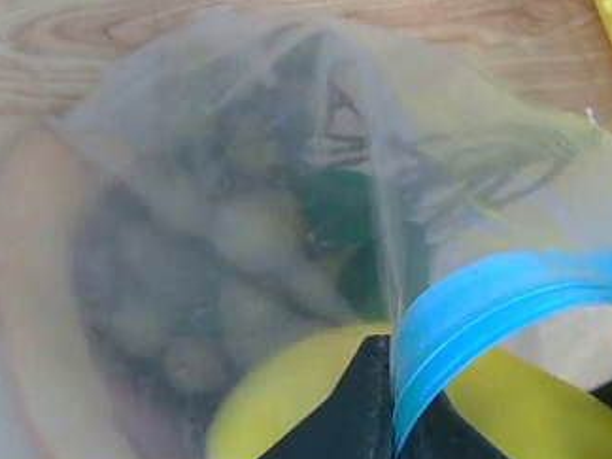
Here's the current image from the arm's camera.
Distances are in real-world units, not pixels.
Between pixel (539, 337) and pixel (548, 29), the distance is 6.8 inches.
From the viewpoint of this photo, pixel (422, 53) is 14.7 inches away.
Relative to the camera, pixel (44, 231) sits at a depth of 13.2 inches.
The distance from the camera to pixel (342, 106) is 14.0 inches.
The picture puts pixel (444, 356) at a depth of 4.4 inches.
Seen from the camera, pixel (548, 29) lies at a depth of 16.2 inches.
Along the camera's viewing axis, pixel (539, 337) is 15.4 inches out.
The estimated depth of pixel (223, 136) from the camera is 13.9 inches.
